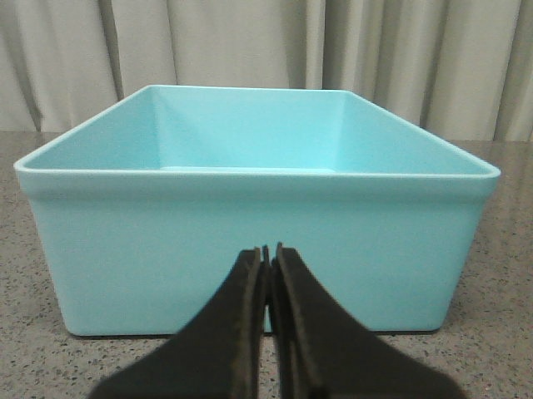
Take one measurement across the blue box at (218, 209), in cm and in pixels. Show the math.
Actual size ≈ 22.1 cm
Opposite edges: (32, 212), (484, 205)
Size in the image = sqrt((484 - 32)^2 + (212 - 205)^2) = 452 px
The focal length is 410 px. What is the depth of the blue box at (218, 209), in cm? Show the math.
Depth = focal length * actual size / size in the image = 410 * 22.1 / 452 = 20.0 cm
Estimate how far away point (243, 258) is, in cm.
11.5
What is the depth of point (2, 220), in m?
0.363
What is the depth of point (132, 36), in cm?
61.1
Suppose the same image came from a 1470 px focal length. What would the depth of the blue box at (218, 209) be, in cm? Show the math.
Depth = focal length * actual size / size in the image = 1470 * 22.1 / 452 = 71.9 cm
